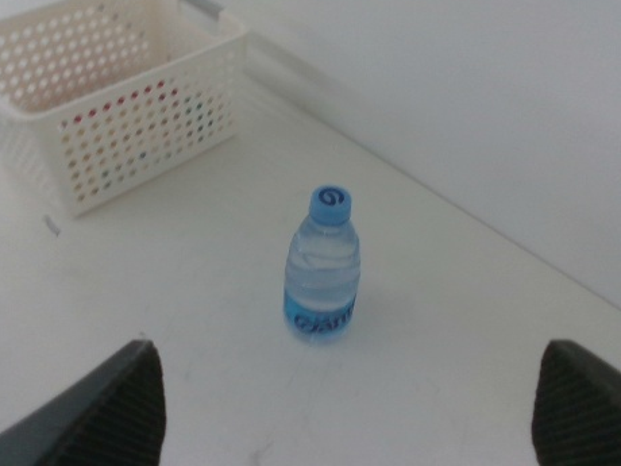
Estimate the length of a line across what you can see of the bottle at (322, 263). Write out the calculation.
Physical size: about 5.8 cm
Endpoints: (288, 258), (359, 270)
Size in pixels = sqrt((359 - 288)^2 + (270 - 258)^2) = 72 px
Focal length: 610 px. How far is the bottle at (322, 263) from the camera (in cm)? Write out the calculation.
Depth = focal length * physical size / size in pixels = 610 * 5.8 / 72 = 49.1 cm
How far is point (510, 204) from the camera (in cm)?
64.1
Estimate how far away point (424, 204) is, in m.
0.686
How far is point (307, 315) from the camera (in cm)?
51.0
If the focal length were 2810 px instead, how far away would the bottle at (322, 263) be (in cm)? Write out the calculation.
Depth = focal length * physical size / size in pixels = 2810 * 5.8 / 72 = 226.4 cm
